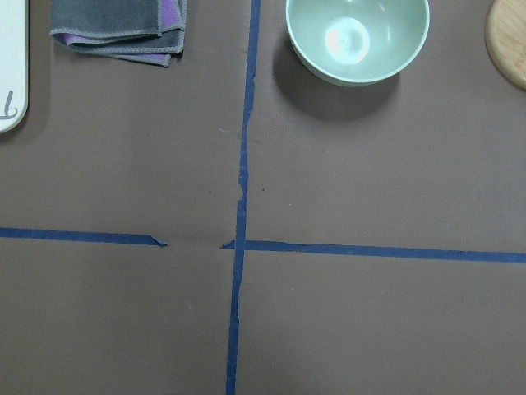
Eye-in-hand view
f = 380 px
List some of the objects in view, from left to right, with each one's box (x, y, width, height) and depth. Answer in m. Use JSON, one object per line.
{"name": "white plastic tray", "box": [0, 0, 29, 133], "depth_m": 0.398}
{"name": "gray folded cloth", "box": [50, 0, 137, 67], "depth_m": 0.393}
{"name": "light green bowl", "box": [286, 0, 144, 86], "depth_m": 0.402}

